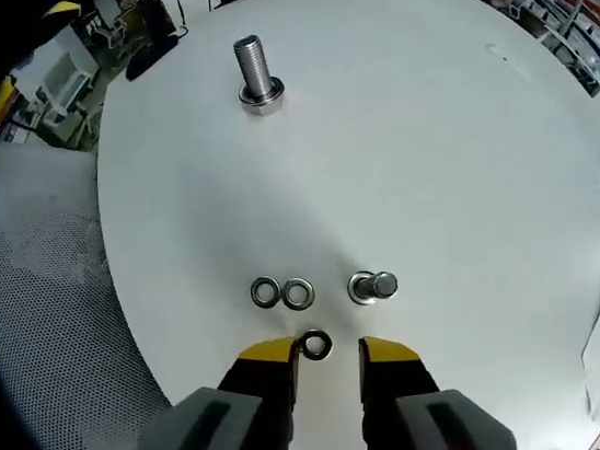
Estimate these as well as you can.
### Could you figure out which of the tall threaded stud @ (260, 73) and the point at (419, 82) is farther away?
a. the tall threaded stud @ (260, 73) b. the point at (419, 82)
b.

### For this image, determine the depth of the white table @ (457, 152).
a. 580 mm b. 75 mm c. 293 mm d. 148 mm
d.

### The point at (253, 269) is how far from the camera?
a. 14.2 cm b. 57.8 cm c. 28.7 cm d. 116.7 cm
a.

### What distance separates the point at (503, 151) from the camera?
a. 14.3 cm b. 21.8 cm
a.

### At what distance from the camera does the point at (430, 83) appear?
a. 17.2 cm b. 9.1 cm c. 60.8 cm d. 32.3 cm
a.

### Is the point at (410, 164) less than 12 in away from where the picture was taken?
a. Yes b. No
a.

